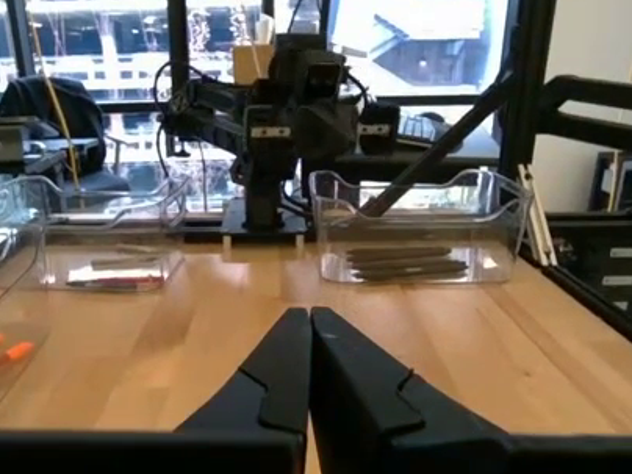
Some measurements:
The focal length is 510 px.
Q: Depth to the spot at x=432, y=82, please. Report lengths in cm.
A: ~332.9 cm
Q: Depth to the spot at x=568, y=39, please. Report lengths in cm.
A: ~281.5 cm
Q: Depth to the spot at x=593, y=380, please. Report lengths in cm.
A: ~44.0 cm
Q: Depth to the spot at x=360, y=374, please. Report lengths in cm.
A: ~7.4 cm
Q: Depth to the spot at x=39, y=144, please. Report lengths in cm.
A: ~204.0 cm
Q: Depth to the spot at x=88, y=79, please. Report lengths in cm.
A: ~306.3 cm
